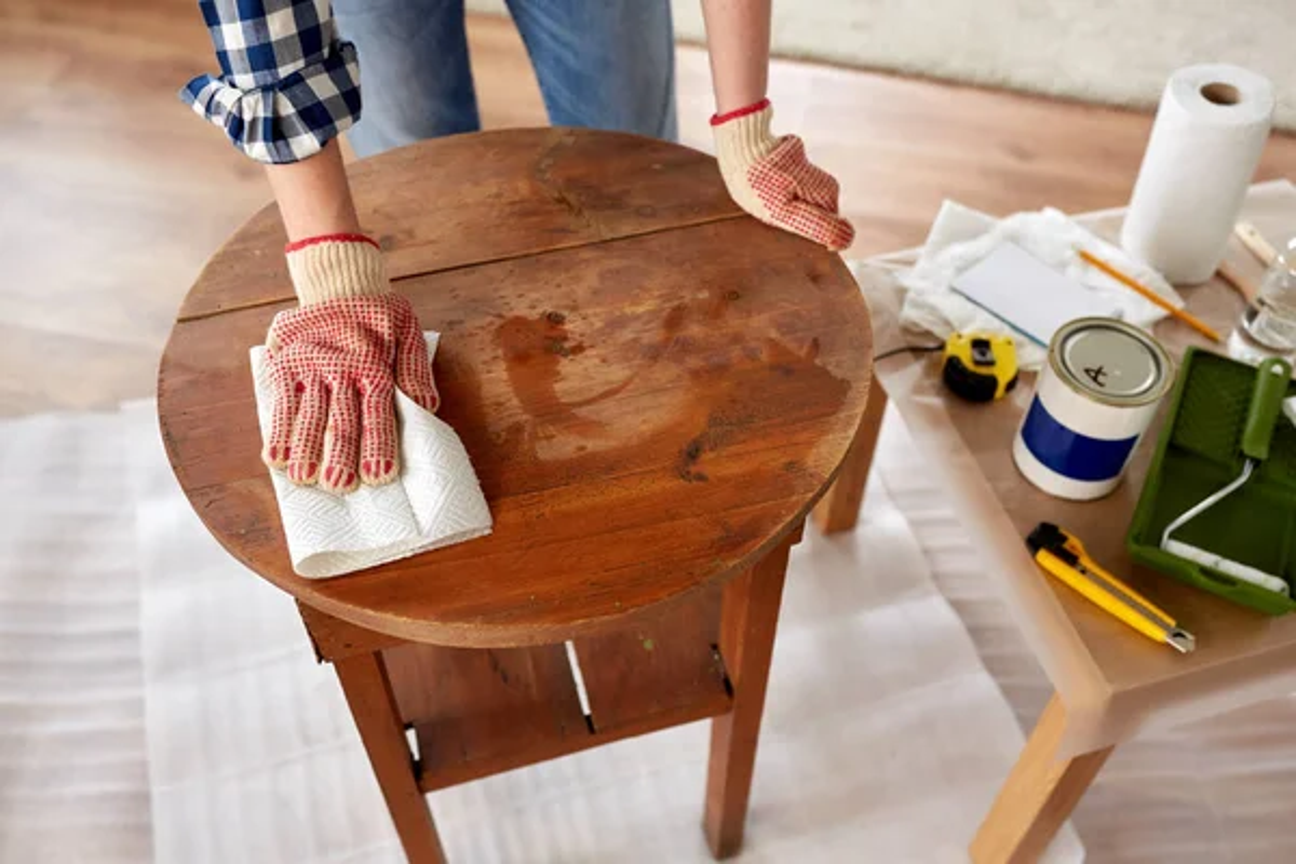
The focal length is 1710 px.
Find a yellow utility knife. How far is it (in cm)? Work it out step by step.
Location: (1104, 586)
Opposite edges: (1031, 532), (1193, 649)
Apparent size = sqrt((1193 - 1031)**2 + (649 - 532)**2) = 200 px
True size ~ 14.4 cm
Depth = focal length * true size / apparent size = 1710 * 14.4 / 200 = 123.1 cm
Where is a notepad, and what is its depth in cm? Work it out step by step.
Location: (1029, 292)
Opposite edges: (957, 275), (1117, 316)
Apparent size = sqrt((1117 - 957)**2 + (316 - 275)**2) = 165 px
True size ~ 14.0 cm
Depth = focal length * true size / apparent size = 1710 * 14.0 / 165 = 145.1 cm
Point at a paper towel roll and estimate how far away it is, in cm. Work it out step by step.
Location: (1197, 169)
Opposite edges: (1163, 273), (1232, 65)
Apparent size = sqrt((1232 - 1163)**2 + (273 - 65)**2) = 219 px
True size ~ 18.2 cm
Depth = focal length * true size / apparent size = 1710 * 18.2 / 219 = 142.1 cm
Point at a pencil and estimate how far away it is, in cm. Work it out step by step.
Location: (1150, 297)
Opposite edges: (1076, 251), (1221, 340)
Apparent size = sqrt((1221 - 1076)**2 + (340 - 251)**2) = 170 px
True size ~ 14.2 cm
Depth = focal length * true size / apparent size = 1710 * 14.2 / 170 = 142.8 cm
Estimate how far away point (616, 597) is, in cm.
106.9
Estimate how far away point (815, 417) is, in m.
1.148
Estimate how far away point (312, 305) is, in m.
1.163
